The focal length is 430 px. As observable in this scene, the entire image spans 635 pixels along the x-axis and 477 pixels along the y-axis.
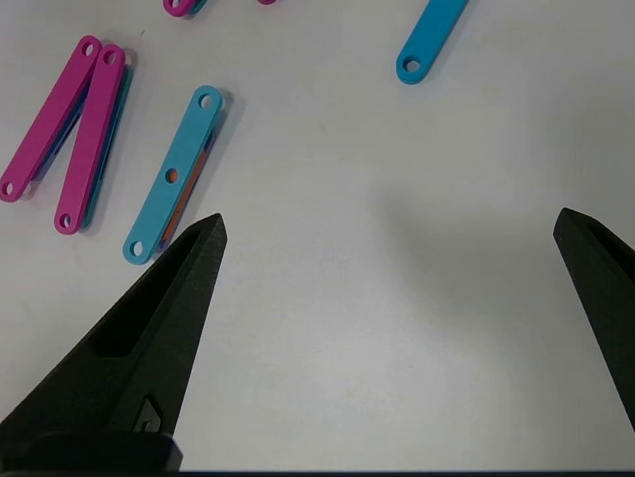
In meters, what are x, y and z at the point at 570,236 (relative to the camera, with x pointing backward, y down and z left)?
(-0.109, 0.000, -0.068)

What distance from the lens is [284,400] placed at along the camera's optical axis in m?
0.25

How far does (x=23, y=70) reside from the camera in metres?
0.34

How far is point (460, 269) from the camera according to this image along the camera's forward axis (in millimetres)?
222

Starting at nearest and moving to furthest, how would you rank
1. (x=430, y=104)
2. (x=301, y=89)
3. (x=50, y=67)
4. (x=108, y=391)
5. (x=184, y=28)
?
1. (x=108, y=391)
2. (x=430, y=104)
3. (x=301, y=89)
4. (x=184, y=28)
5. (x=50, y=67)

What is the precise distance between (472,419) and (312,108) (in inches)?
7.66

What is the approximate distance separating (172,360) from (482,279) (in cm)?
17.2

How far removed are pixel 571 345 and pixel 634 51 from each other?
0.499 feet

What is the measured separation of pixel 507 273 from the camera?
0.702ft

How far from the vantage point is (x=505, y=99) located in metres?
0.22

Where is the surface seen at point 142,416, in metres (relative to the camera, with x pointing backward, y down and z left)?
(-0.077, 0.031, 0.030)

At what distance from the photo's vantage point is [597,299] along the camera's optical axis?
0.314 ft

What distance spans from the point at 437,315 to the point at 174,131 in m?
0.20

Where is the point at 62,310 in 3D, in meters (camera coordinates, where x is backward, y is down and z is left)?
(-0.309, 0.049, 0.173)

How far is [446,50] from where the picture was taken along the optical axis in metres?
0.24

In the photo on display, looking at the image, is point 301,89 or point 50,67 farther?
point 50,67

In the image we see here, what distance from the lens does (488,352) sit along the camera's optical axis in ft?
0.70

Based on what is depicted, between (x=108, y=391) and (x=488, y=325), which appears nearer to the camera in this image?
(x=108, y=391)

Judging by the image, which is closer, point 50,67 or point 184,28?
point 184,28

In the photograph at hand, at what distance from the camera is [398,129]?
24.1 centimetres

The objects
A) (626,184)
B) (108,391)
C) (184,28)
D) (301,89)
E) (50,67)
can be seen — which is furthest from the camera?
(50,67)

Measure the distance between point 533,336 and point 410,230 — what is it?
8.3cm
